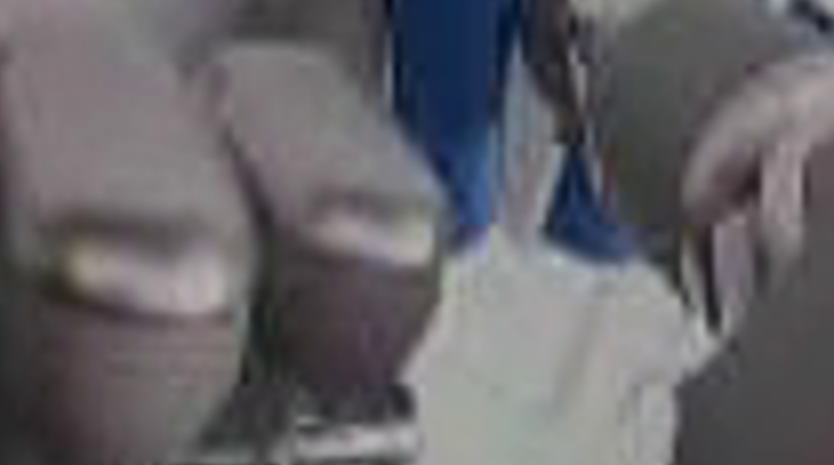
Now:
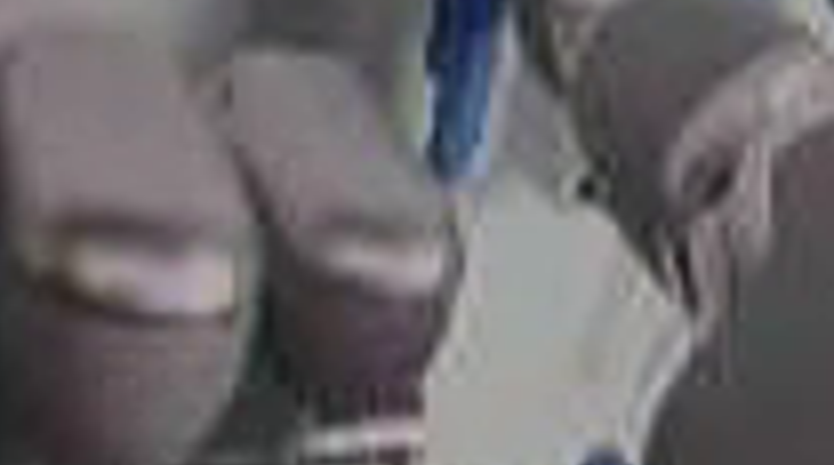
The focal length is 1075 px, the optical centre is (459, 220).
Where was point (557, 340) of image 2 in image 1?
[525, 381]
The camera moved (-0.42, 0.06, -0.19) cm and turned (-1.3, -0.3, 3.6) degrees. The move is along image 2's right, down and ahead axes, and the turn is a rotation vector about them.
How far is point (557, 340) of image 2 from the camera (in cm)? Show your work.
Same point in image 1: (525, 381)
Lens distortion: too large to triangulate
Depth by eye ~ 26.1 cm
